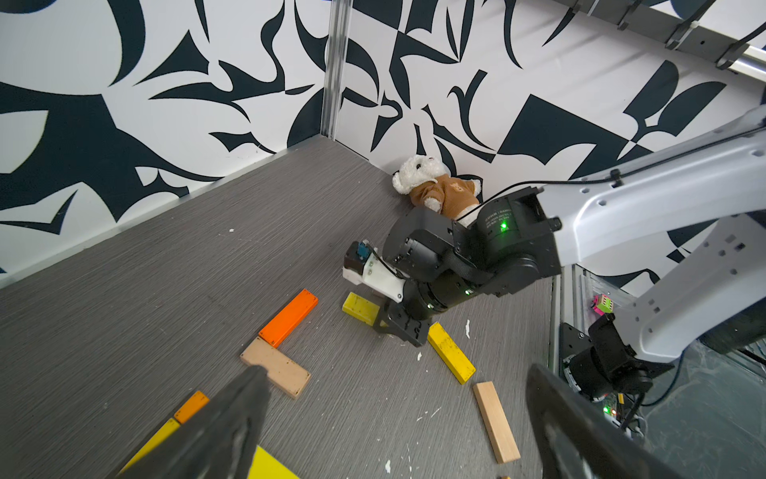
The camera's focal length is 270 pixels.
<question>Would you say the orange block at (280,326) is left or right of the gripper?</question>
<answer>Left.</answer>
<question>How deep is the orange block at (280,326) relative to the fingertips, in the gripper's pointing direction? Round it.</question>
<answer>22 centimeters.</answer>
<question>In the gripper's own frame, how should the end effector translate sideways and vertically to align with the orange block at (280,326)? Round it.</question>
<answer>Left by 16 centimeters / down by 20 centimeters.</answer>
